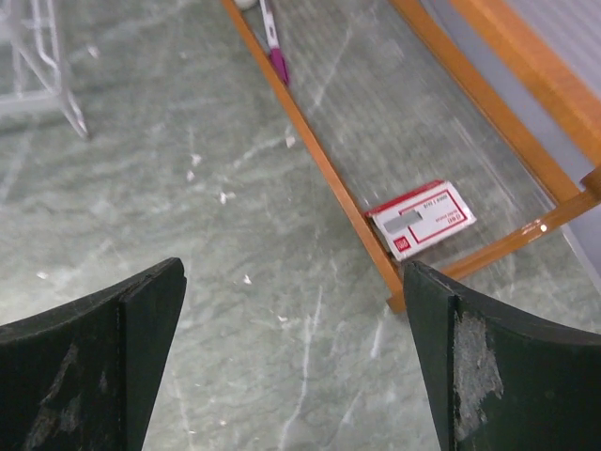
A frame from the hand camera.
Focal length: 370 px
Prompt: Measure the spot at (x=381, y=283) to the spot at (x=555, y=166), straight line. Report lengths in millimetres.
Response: 186 millimetres.

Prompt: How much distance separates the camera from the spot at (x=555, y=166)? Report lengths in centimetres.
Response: 31.0 centimetres.

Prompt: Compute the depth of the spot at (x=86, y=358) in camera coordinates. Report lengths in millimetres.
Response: 83 millimetres.

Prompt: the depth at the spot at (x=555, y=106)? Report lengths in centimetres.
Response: 14.3 centimetres.

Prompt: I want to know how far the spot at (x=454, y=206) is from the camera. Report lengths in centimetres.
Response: 27.0 centimetres.

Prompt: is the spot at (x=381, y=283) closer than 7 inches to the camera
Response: Nope.

